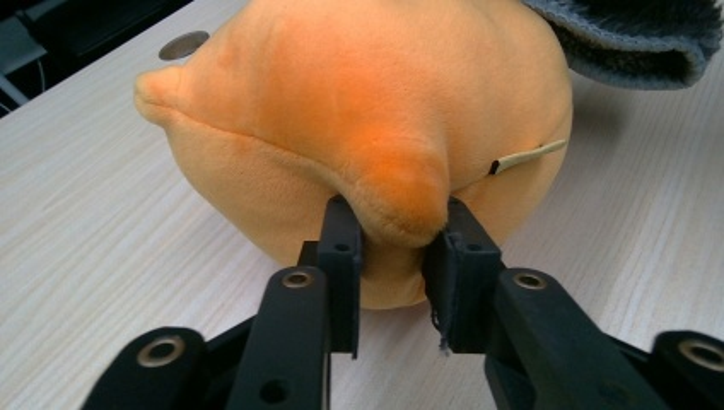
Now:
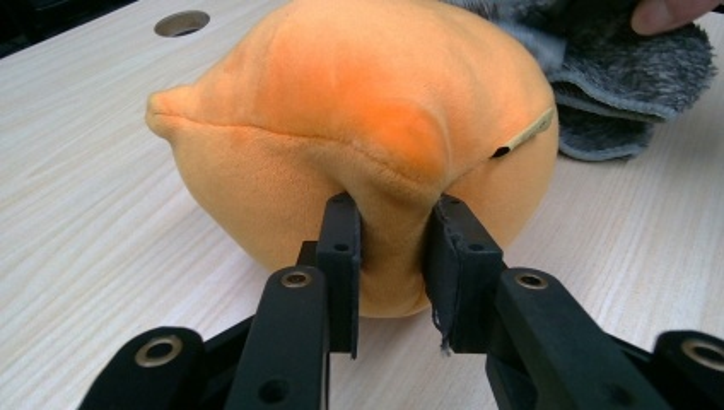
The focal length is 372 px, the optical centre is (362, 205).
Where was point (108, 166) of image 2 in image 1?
[112, 191]
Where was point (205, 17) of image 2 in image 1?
[206, 36]
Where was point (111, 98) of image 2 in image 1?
[118, 125]
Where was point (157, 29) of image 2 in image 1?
[162, 55]
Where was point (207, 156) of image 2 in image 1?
moved
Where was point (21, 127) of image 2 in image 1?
[40, 163]
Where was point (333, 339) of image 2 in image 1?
on the gripper
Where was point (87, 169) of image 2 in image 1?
[94, 197]
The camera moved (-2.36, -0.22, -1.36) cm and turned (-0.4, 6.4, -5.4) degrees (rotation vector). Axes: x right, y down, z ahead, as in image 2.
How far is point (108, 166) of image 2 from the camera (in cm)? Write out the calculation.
Match in image 1: (112, 191)
Lens distortion: small
Corrected for the turn = (112, 191) rotated by (0.4, -6.4, 5.4) degrees = (49, 159)
Disparity in x = 49 - 108 = -59 px
Pixels from centre = 49 - 362 = -313 px
Depth = (focal length × move right - pixels from centre × move ahead) / disparity = (372 × (-2.36) - (-313) × (-1.36)) / (-59) = (-877.92 - 425.68) / (-59) = -1303.6 / (-59) = 22.1 cm
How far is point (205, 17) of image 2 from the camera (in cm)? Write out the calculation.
Match in image 1: (206, 36)
Lens distortion: small
Corrected for the turn = (206, 36) rotated by (0.4, -6.4, 5.4) degrees = (172, 7)
Disparity in x = 172 - 205 = -33 px
Pixels from centre = 172 - 362 = -190 px
Depth = (focal length × move right - pixels from centre × move ahead) / disparity = (372 × (-2.36) - (-190) × (-1.36)) / (-33) = (-877.92 - 258.4) / (-33) = -1136.32 / (-33) = 34.4 cm
